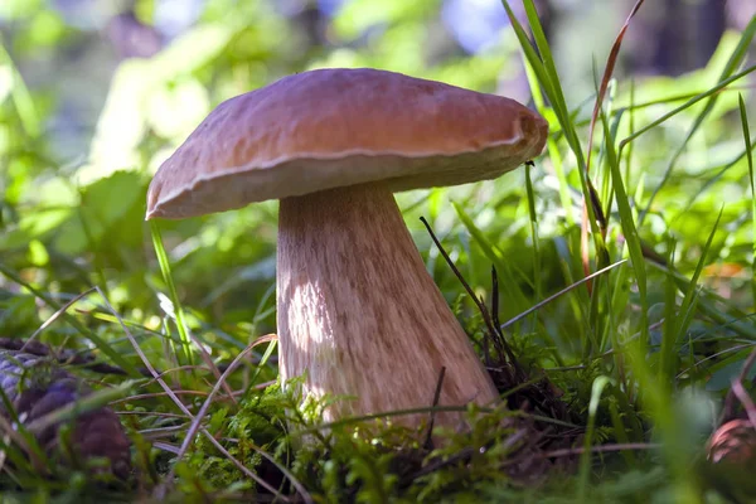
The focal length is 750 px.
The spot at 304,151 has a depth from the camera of 193 mm.
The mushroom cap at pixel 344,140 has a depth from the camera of 194 mm.
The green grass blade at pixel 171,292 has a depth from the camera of 266 mm.
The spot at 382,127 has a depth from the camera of 196 mm.
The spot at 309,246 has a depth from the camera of 246 mm.
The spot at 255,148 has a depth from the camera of 199 mm.
